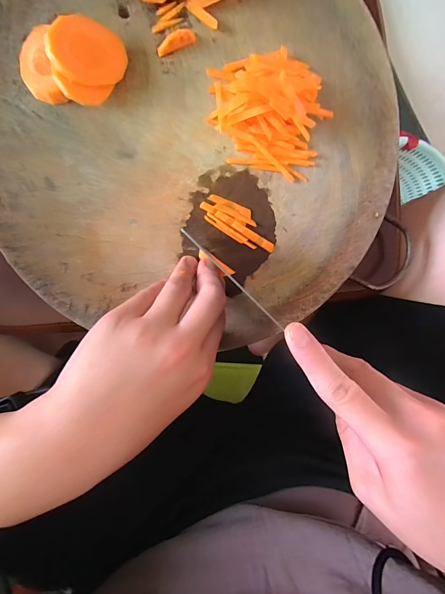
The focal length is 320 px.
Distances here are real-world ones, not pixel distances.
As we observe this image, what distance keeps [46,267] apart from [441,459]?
29.3cm

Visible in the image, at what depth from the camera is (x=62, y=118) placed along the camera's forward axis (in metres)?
0.242

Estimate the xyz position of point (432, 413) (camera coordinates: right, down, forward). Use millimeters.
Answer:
(120, 67, 182)

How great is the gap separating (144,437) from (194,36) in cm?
28.8

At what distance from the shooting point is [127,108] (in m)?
0.246

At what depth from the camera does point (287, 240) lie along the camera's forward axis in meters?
0.272

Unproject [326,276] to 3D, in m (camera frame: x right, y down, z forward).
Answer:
(0.092, -0.018, 0.280)

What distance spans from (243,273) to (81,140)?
0.165 metres

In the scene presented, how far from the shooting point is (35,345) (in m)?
0.334

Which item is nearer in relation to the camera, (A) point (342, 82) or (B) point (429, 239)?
(A) point (342, 82)

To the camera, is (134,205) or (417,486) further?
(134,205)

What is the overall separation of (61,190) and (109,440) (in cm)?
18.9

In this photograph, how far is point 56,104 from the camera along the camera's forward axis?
239 millimetres

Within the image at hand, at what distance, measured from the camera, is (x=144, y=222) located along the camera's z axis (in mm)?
258

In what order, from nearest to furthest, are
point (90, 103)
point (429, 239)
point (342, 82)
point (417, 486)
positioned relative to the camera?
point (417, 486) < point (90, 103) < point (342, 82) < point (429, 239)

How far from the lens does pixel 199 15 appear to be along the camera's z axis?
24.0cm

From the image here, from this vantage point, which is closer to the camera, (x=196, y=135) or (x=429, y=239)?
(x=196, y=135)

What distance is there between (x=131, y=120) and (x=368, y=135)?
19.6 cm

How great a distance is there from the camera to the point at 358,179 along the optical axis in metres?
0.273

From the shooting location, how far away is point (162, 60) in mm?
245

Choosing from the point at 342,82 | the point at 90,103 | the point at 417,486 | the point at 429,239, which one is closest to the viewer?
the point at 417,486

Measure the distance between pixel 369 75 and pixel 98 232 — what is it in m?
0.259

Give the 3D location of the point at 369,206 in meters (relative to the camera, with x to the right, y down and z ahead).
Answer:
(0.127, -0.078, 0.275)
